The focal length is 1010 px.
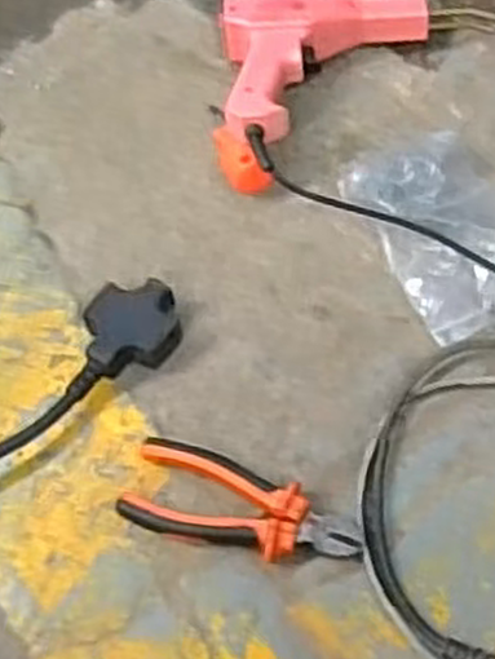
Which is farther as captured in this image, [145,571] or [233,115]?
[233,115]

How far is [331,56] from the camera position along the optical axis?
82.4 cm

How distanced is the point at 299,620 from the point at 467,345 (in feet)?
0.724

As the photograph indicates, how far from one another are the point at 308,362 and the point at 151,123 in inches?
9.95

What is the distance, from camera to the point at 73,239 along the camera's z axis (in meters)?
0.787

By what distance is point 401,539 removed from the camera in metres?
0.638

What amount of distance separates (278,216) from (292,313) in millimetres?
82

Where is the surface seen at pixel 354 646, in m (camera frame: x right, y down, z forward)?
(0.066, 0.191, 0.610)

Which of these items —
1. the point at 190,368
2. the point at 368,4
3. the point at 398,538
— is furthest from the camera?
the point at 368,4

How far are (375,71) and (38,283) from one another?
1.054 feet

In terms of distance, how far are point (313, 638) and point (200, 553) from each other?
92 mm

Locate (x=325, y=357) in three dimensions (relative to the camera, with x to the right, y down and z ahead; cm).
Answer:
(5.6, 2.0, 71.1)

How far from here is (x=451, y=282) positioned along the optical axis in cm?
72.0

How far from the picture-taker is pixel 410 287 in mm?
725

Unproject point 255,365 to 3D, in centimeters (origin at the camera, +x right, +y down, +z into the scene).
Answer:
(0.7, 2.5, 71.7)

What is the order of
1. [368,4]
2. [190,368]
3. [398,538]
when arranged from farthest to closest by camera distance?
[368,4] → [190,368] → [398,538]

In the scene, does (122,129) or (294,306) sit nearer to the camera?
(294,306)

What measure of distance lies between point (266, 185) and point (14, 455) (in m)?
0.262

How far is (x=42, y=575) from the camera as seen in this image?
660mm

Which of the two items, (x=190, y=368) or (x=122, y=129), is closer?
(x=190, y=368)

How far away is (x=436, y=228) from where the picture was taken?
728 millimetres

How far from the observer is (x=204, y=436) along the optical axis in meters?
0.697

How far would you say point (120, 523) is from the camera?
669 mm
